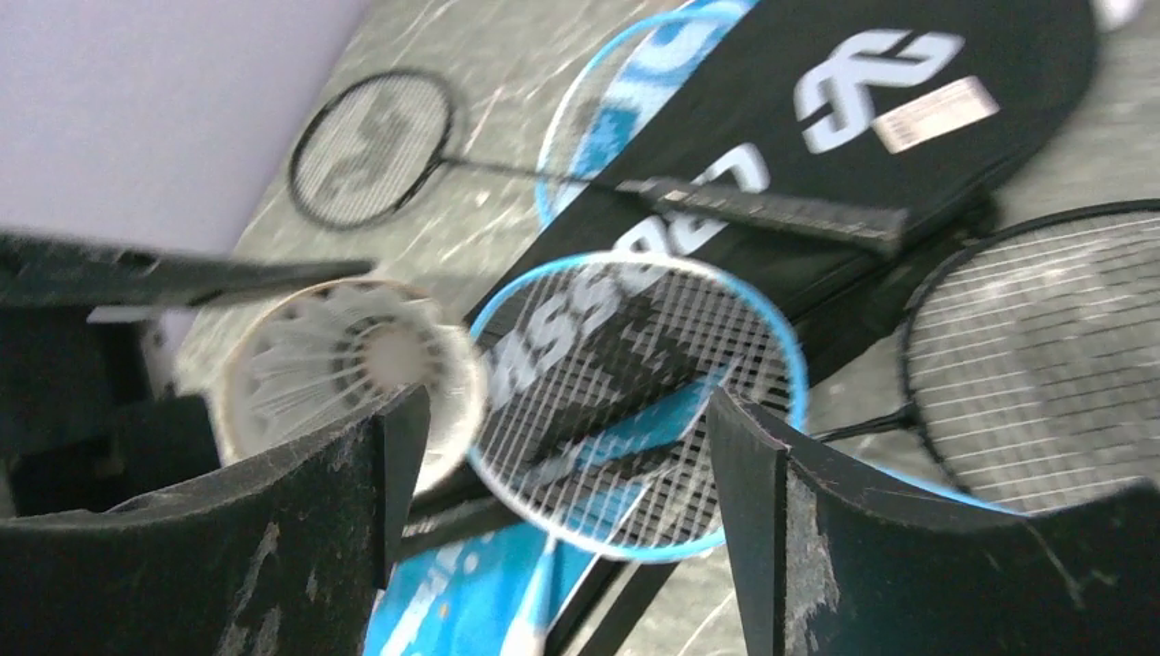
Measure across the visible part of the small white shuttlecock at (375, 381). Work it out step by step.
Physical size ≈ 6.8 cm
Edges: (232, 353), (483, 403)
Apparent size = √((483 - 232)² + (403 - 353)²) = 256 px
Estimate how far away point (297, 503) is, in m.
0.084
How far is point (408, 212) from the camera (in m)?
0.591
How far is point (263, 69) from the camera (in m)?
0.691
